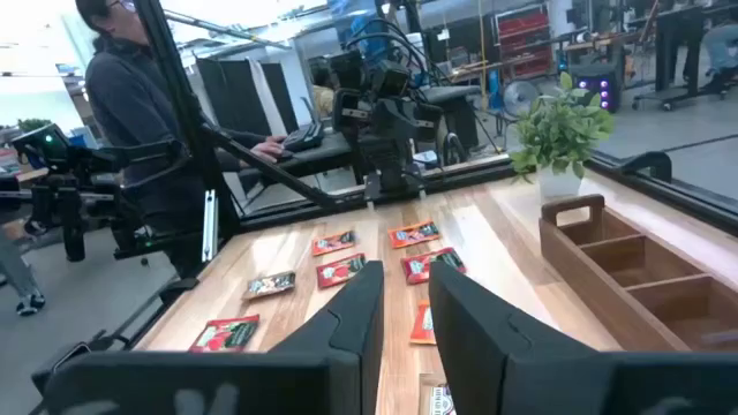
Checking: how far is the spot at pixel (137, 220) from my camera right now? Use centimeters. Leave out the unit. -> 82.7
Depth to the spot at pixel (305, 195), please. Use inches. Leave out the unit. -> 30.4
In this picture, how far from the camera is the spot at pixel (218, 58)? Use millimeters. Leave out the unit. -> 4520
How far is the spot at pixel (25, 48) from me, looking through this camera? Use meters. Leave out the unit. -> 3.706
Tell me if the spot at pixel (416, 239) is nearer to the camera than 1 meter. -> Yes
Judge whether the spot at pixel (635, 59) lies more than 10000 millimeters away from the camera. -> No
